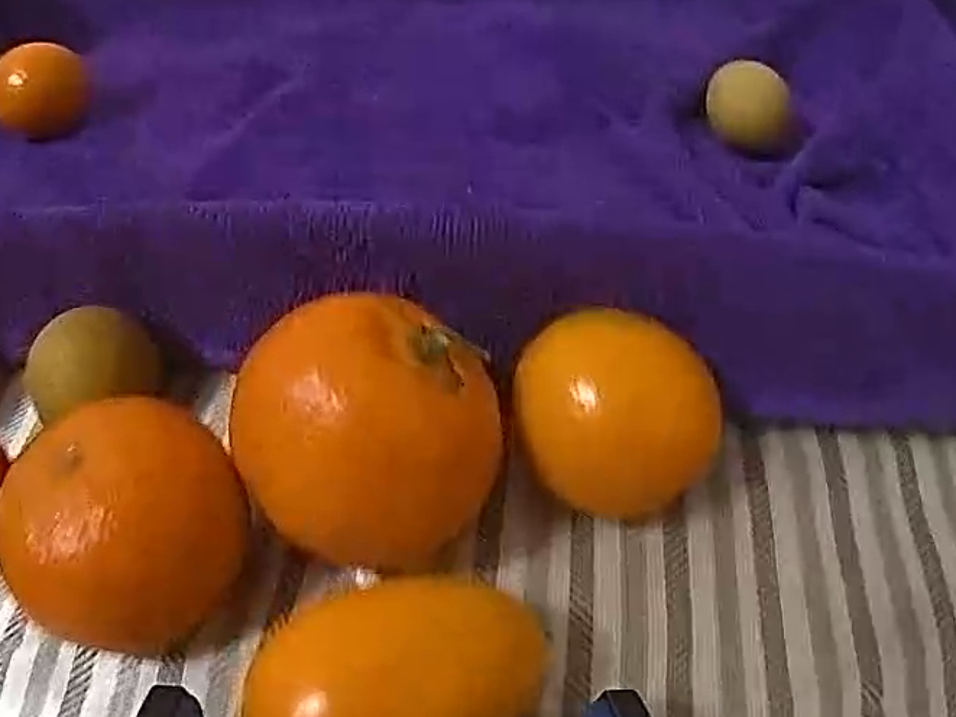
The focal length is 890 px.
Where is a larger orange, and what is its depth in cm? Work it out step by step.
Position in the image: (360, 415)
Edges: (230, 414), (502, 446)
Size in the image = sqrt((502 - 230)^2 + (446 - 414)^2) = 274 px
Actual size: about 4.1 cm
Distance from the camera = focal length * actual size / size in the image = 890 * 4.1 / 274 = 13.3 cm
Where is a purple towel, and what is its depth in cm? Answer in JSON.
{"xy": [449, 109], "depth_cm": 23.2}
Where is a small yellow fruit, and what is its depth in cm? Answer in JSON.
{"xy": [385, 696], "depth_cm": 10.7}
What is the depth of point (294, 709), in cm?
10.8
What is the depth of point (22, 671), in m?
0.14
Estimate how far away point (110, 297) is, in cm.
16.6
